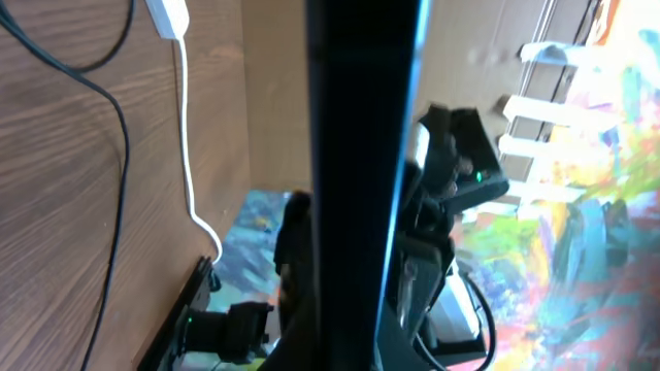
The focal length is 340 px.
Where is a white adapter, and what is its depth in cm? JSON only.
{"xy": [166, 20], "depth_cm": 44.1}
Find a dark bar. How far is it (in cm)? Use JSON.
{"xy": [365, 32], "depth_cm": 3.8}
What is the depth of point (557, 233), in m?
1.125
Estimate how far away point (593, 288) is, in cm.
123.1
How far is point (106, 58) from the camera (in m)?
0.356
